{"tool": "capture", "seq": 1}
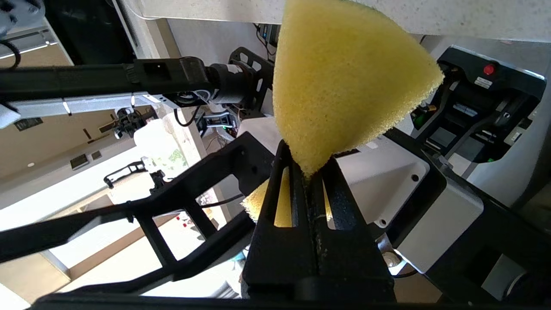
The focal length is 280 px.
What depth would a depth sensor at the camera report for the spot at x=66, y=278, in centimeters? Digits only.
300
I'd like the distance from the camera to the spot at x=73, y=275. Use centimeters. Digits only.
313
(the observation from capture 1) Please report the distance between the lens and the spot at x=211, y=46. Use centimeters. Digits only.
271
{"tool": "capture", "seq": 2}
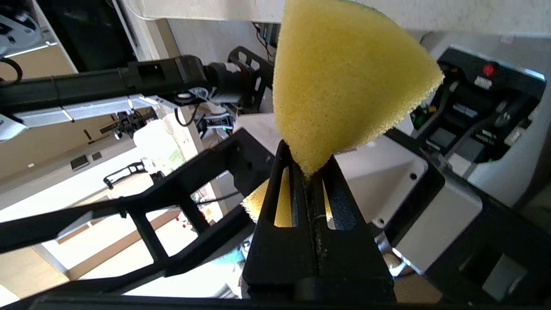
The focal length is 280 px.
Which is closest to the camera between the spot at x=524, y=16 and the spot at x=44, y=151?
spot at x=524, y=16
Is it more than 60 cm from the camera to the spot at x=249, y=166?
No
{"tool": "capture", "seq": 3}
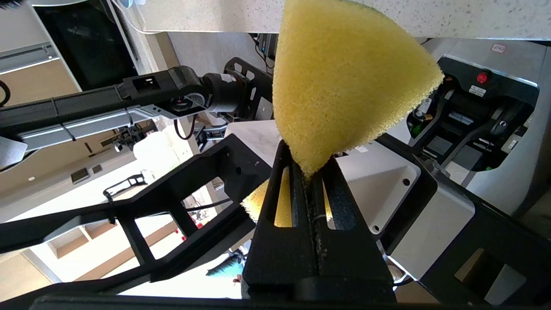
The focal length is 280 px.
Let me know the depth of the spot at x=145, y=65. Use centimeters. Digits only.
125
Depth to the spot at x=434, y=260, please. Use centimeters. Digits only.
39
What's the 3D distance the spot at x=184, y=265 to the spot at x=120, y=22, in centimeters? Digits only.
138
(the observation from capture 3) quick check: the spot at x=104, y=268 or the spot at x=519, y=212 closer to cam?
spot at x=519, y=212
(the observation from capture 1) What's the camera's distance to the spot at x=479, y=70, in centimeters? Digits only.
84
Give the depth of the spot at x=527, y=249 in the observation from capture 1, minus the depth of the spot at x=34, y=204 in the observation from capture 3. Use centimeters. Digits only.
-233
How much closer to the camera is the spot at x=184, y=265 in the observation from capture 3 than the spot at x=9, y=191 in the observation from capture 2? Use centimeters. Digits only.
243
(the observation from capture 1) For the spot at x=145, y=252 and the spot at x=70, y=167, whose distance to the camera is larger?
spot at x=145, y=252
